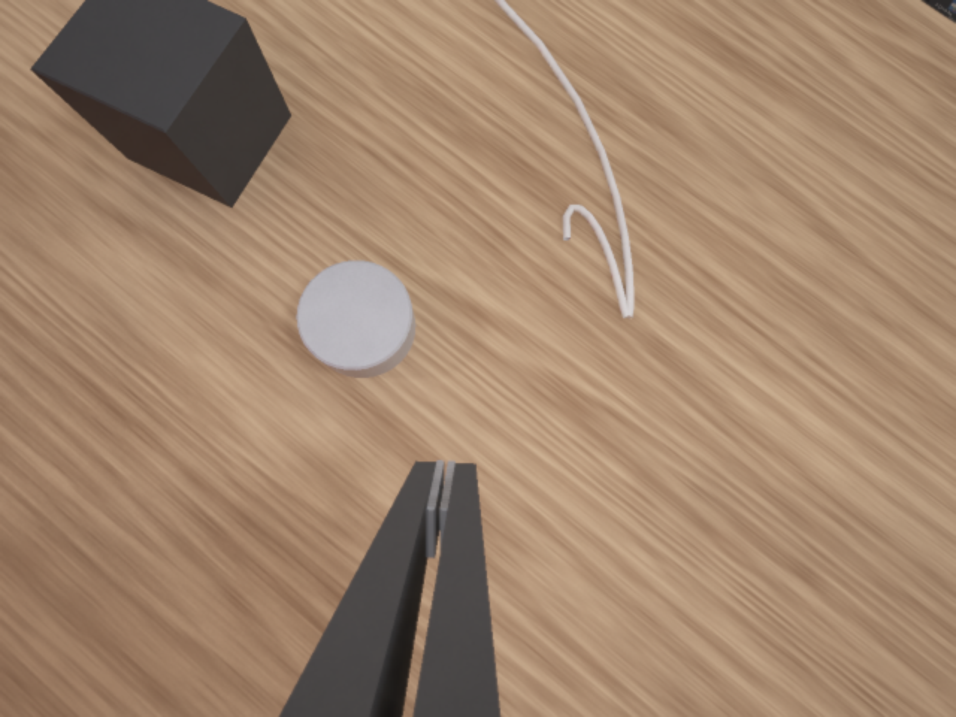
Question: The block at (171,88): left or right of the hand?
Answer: Left.

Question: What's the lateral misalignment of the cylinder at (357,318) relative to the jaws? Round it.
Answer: That's 4 centimetres left.

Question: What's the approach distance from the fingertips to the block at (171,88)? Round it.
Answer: The block at (171,88): 8 centimetres.

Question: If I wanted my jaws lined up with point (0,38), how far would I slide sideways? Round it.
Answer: 23 centimetres left, roughly.

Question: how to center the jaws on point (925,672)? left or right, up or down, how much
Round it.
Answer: Roughly 20 centimetres right and 11 centimetres down.

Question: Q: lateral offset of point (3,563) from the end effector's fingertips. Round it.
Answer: Probably 18 centimetres left.

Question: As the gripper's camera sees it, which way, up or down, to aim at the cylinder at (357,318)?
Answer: Up from the camera's view.

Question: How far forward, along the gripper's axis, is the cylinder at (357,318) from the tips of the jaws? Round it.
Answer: The cylinder at (357,318) is 7 centimetres ahead.

